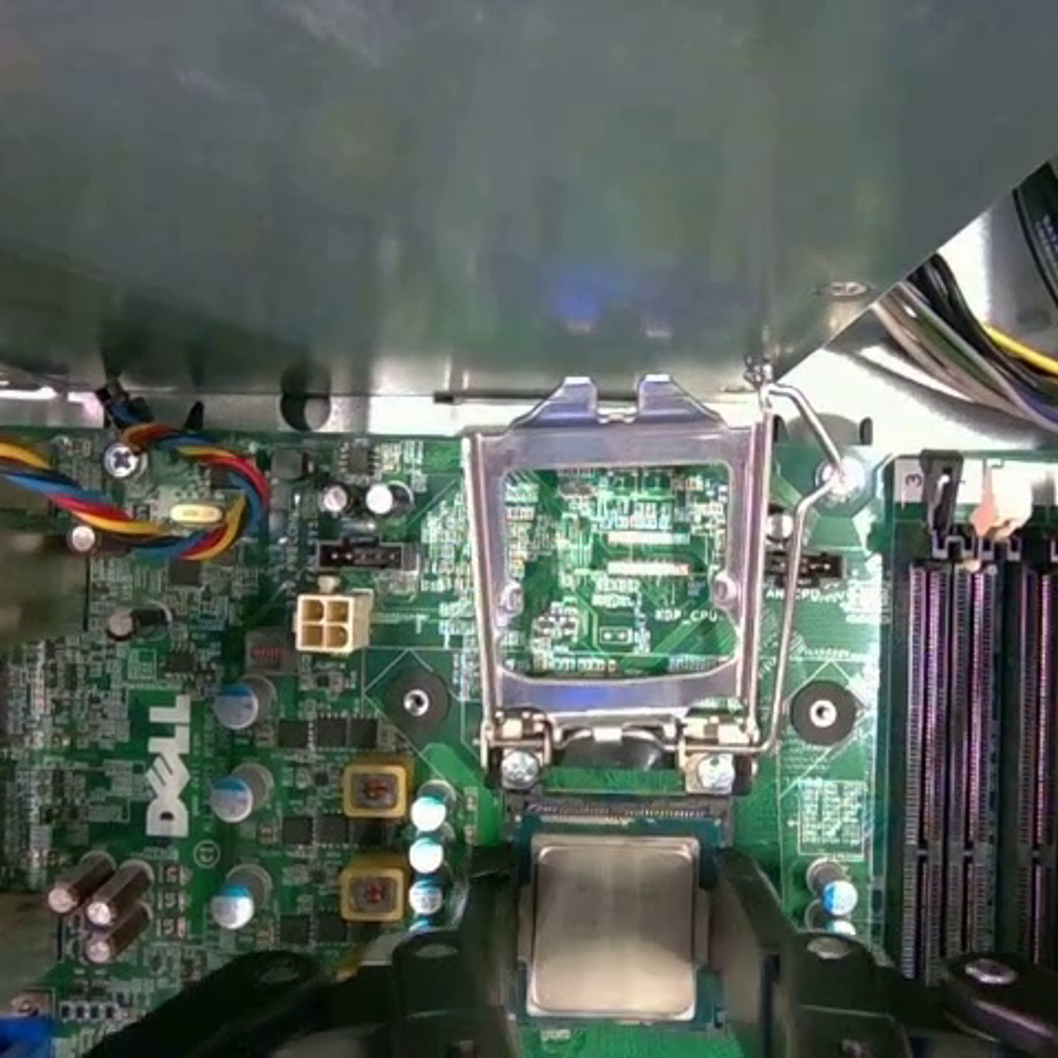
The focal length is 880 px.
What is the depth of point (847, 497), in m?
0.160
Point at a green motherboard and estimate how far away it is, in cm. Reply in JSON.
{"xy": [197, 730], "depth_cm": 16.0}
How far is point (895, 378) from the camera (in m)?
0.169
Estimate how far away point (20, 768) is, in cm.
16.0
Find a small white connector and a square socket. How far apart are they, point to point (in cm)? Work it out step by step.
Small white connector: at (329, 624), depth ≈ 14.9 cm
Square socket: at (613, 810), depth ≈ 15.5 cm
Difference across the image ≈ 5.9 cm
Depth difference = 15.5 − 14.9 = 0.6 cm
Straight-line distance = √(difference across the image² + depth difference²) = √(5.9² + 0.6²) = 5.9 cm
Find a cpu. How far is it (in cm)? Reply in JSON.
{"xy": [613, 929], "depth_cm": 15.1}
